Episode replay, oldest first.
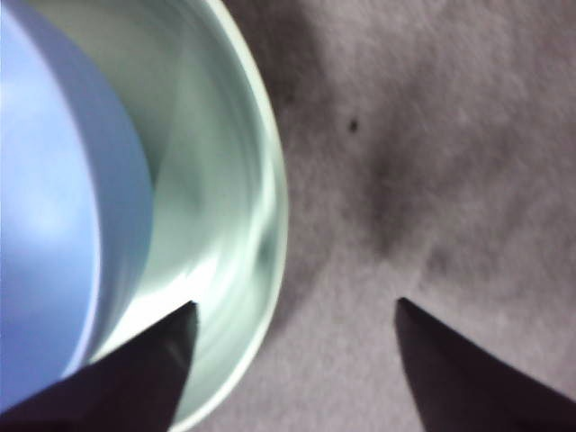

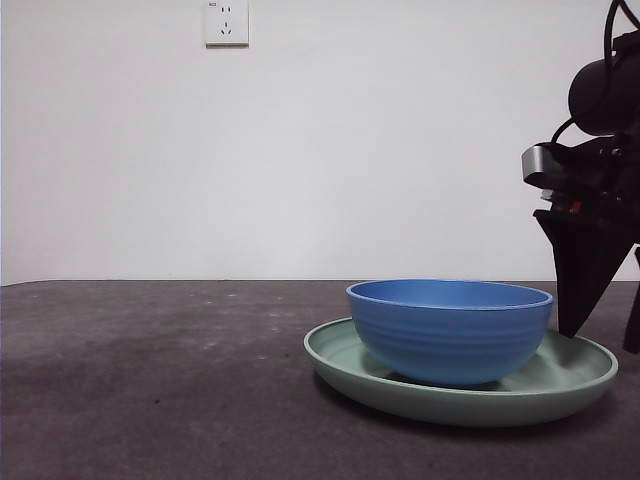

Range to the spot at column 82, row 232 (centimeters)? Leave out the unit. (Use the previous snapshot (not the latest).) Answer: 16.3
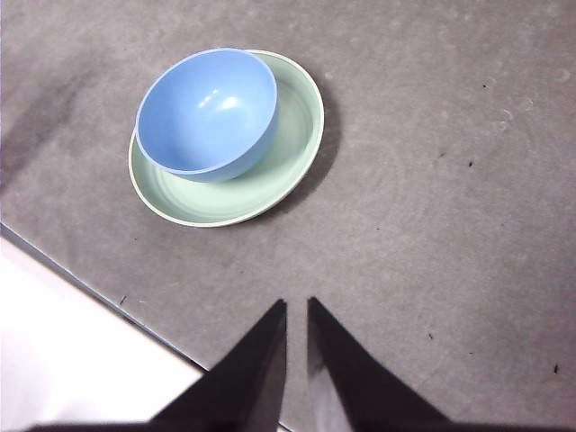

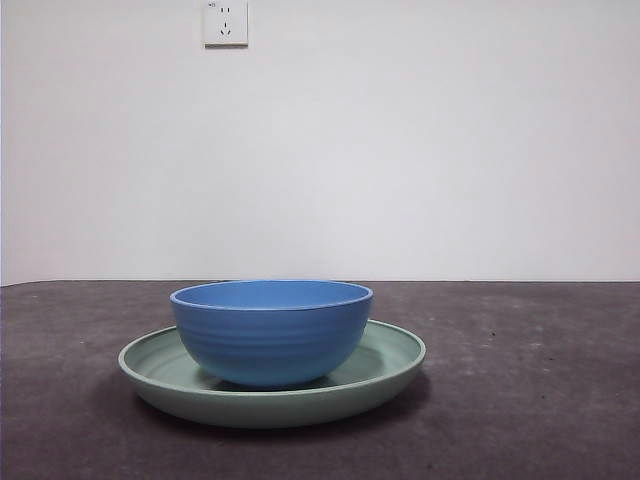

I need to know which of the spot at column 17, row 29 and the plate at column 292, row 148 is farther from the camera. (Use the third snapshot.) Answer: spot at column 17, row 29
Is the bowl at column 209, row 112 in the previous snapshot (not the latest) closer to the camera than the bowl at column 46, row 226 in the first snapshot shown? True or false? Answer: False
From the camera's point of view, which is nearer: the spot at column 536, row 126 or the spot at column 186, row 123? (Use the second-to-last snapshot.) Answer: spot at column 536, row 126
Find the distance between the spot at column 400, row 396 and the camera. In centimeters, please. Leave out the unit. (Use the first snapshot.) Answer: 15.0
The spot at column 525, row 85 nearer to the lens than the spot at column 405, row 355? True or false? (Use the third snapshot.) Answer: False
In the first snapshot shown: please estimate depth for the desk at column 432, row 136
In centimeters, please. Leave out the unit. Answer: 13.1
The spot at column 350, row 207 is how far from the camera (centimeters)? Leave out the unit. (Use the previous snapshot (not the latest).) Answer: 35.4
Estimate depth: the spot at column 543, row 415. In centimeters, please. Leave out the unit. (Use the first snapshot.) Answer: 6.6
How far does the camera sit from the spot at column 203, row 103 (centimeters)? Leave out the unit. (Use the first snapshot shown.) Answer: 14.7
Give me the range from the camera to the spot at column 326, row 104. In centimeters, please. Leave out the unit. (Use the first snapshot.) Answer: 13.7
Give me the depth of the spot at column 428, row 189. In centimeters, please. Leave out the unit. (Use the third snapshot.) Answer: 34.5
